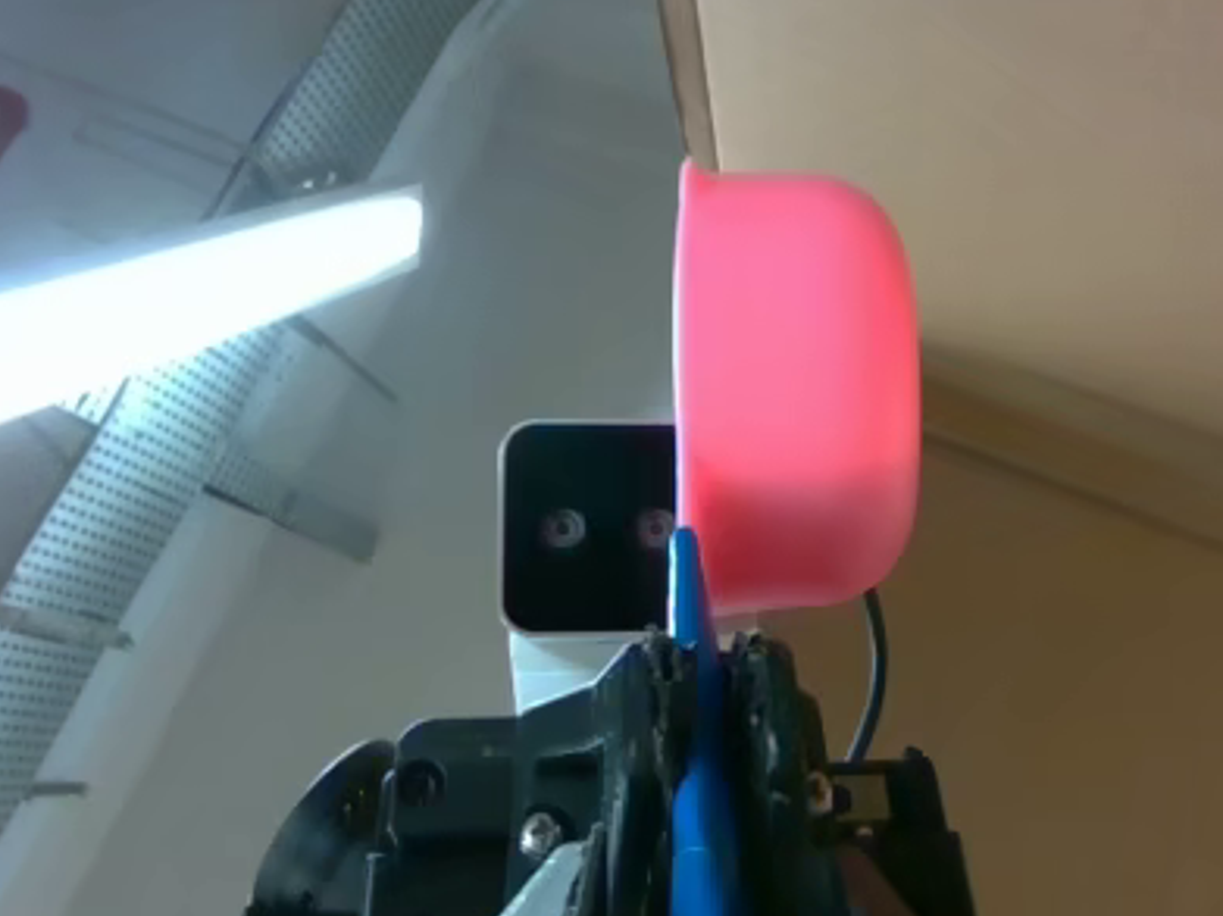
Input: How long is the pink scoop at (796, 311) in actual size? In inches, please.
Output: approximately 2.5in
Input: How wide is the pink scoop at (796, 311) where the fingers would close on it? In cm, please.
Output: approximately 3.5cm
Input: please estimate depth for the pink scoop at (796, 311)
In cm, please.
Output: approximately 14.1cm
